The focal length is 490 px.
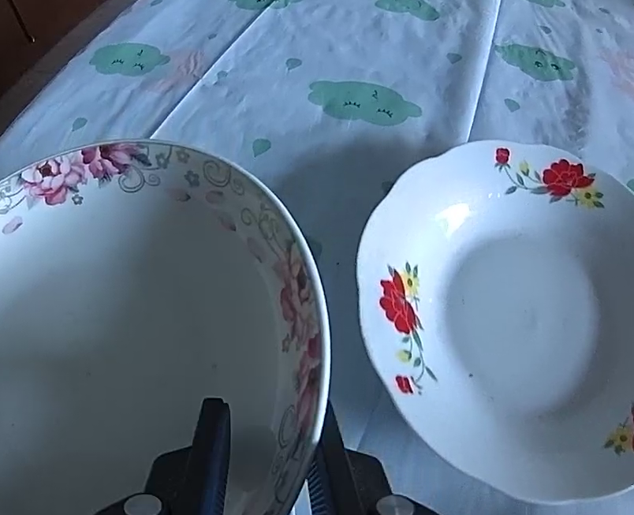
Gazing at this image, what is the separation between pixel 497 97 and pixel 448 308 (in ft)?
0.551

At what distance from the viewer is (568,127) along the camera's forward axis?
0.289 meters

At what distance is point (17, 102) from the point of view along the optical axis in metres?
1.610

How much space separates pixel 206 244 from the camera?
159mm

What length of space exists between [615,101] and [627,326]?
0.651 ft

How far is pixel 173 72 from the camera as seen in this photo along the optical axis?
1.058 feet

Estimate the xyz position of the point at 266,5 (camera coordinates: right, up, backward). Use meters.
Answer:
(-0.037, 0.213, -0.370)

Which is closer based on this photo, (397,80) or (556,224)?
(556,224)

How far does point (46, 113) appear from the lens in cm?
30.6

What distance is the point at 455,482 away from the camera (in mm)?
180

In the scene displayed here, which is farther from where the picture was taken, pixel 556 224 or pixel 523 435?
pixel 556 224

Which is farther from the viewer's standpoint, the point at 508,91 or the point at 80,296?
the point at 508,91

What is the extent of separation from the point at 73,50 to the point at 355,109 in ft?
6.532

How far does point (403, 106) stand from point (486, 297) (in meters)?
0.137

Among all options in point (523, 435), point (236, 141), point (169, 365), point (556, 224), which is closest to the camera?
point (169, 365)

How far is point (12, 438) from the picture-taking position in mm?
133

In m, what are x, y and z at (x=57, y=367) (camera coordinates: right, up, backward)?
(-0.090, -0.038, -0.148)

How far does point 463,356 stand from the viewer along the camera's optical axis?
0.682 ft

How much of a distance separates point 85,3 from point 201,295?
7.706 ft

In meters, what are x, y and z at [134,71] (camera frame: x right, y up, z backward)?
(-0.133, 0.142, -0.326)

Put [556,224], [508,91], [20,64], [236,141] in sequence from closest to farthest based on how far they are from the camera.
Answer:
[556,224] → [236,141] → [508,91] → [20,64]

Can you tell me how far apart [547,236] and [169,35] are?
0.312 metres

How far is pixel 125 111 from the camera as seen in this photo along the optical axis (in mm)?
302
